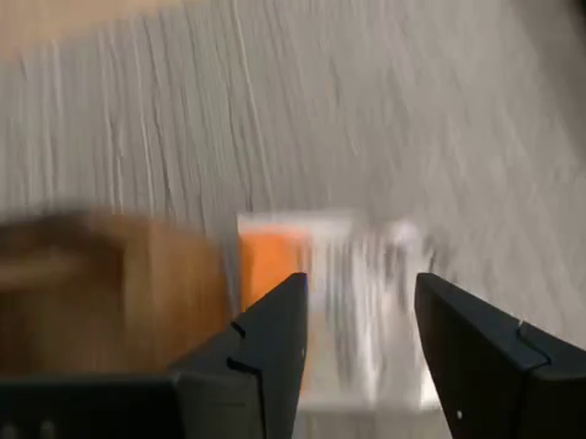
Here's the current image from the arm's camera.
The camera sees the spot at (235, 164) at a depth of 0.157 m.
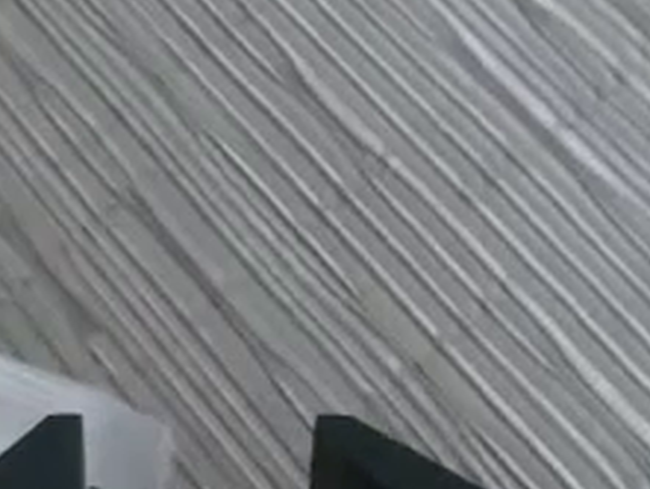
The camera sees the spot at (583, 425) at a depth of 0.133 m.
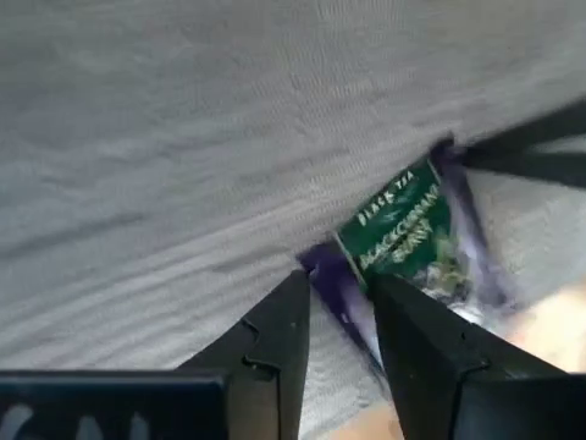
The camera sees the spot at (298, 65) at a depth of 0.085 m.
